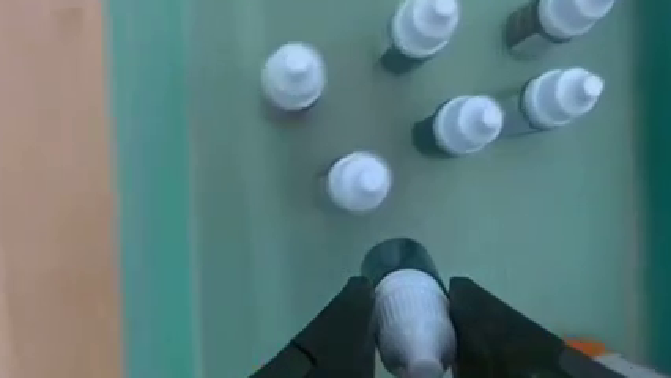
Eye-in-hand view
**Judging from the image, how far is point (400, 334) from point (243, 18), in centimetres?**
13.0 cm.

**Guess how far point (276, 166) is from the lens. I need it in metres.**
0.179 m.

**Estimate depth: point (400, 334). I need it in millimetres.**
89 mm.

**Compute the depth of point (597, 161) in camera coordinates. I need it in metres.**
0.195 m.

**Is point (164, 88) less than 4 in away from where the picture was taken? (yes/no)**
No.

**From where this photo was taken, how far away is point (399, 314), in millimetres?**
92 mm.

